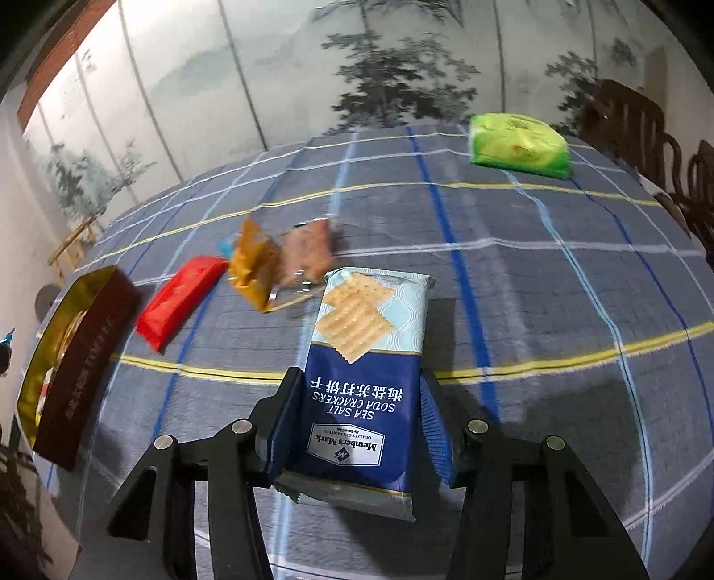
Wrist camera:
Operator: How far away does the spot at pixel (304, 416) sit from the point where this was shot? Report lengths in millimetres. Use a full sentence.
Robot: The distance between the lens and the spot at pixel (304, 416) is 102 mm.
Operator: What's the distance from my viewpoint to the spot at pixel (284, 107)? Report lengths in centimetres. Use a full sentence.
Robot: The distance between the lens and the spot at pixel (284, 107) is 82.8 cm.
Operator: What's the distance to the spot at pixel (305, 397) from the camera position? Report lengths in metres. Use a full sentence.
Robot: The depth of the spot at pixel (305, 397) is 0.107 m.
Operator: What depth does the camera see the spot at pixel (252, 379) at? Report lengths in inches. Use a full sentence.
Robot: Seen from the camera, the spot at pixel (252, 379) lies at a depth of 6.2 in.
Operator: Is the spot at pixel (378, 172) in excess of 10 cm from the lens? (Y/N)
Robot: Y
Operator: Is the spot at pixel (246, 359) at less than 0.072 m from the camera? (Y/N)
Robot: N
